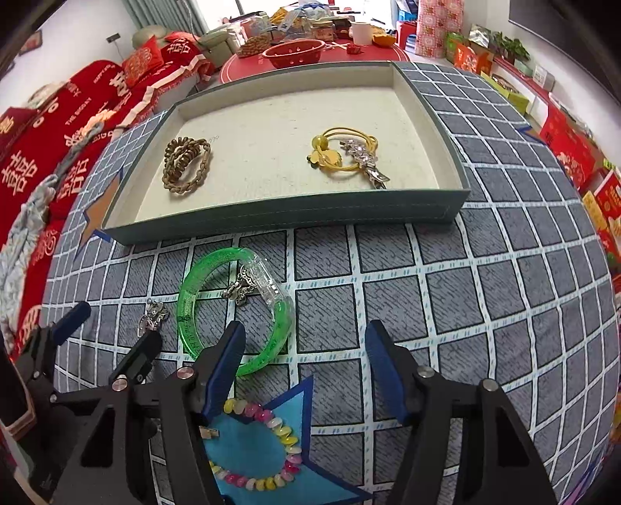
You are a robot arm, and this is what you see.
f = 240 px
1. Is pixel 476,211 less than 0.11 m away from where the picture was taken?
No
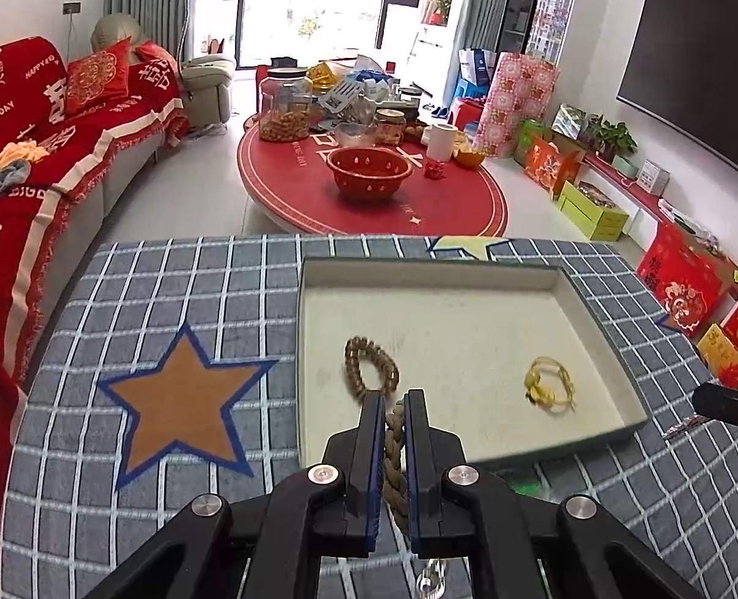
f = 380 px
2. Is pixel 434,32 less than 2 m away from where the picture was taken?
No
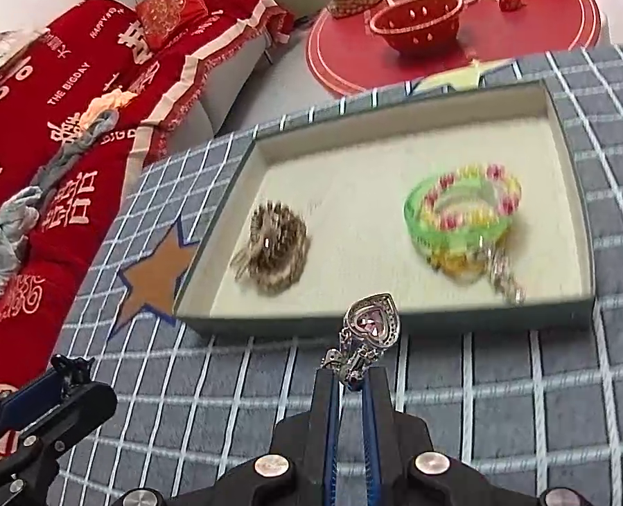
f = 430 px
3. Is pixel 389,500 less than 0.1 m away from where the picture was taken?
Yes
